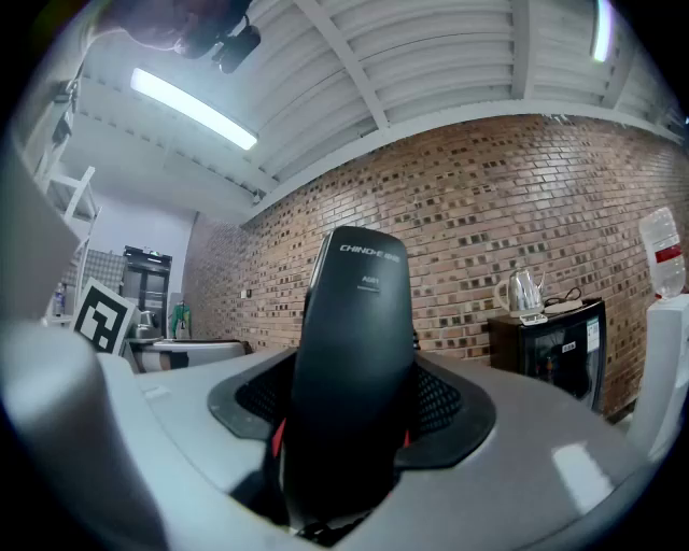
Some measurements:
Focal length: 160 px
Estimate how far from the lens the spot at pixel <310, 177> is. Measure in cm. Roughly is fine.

Roughly 152 centimetres.

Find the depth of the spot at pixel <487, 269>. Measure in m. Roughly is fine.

Roughly 0.70 metres.

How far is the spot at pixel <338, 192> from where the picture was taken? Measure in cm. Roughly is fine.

Roughly 130 centimetres.

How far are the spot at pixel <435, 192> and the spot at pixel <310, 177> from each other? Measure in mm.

Roughly 1225 millimetres.

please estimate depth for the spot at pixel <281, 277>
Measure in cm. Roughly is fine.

Roughly 145 centimetres.

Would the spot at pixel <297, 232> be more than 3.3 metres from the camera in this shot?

No.

